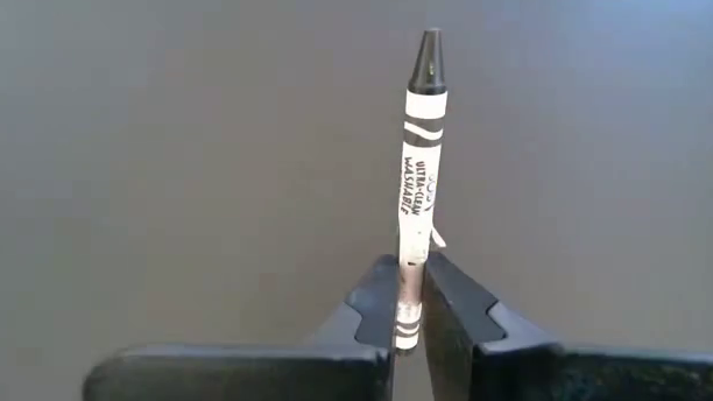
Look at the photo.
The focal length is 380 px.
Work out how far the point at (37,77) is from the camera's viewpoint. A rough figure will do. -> 19 centimetres.
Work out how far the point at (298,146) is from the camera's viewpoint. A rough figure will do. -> 20 centimetres.
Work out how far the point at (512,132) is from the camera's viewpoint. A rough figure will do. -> 20 centimetres.
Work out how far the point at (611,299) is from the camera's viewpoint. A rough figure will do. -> 20 centimetres.
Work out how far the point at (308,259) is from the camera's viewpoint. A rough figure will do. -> 19 centimetres.
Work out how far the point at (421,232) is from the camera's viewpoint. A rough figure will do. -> 9 centimetres.
